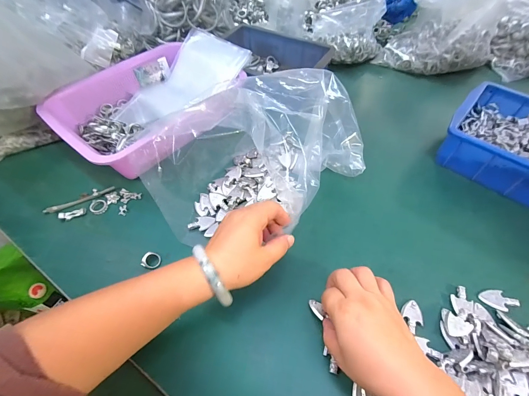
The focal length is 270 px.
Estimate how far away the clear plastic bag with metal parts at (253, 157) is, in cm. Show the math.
Endpoints: (158, 209), (354, 111)
True size ≈ 31.9 cm
Size in the image = √((354 − 158)² + (209 − 111)²) = 219 px
Distance = focal length × true size / size in the image = 270 × 31.9 / 219 = 39.3 cm
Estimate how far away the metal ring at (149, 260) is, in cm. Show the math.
Endpoints: (140, 260), (161, 260)
True size ≈ 2.8 cm
Size in the image = 161 − 140 = 21 px
Distance = focal length × true size / size in the image = 270 × 2.8 / 21 = 36.0 cm
